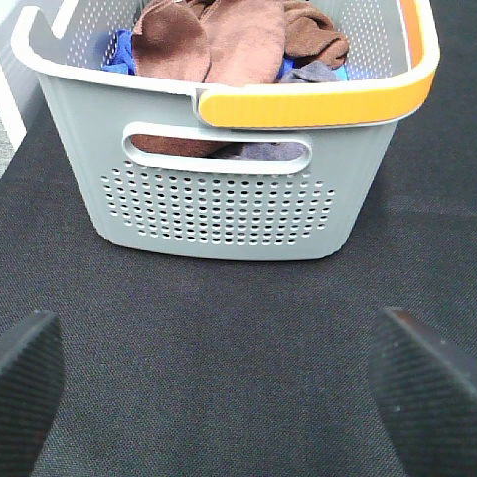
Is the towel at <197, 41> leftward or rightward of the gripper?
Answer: Left, no doubt.
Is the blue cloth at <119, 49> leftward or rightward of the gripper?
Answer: Left, no doubt.
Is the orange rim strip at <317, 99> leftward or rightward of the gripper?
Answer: Right, no doubt.
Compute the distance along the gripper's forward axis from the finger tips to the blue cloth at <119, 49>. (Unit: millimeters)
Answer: About 427mm along the axis.
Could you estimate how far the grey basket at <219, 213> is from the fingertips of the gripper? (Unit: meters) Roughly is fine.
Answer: 0.25m away.
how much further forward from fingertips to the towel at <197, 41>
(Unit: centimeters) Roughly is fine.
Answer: Estimated 39cm.
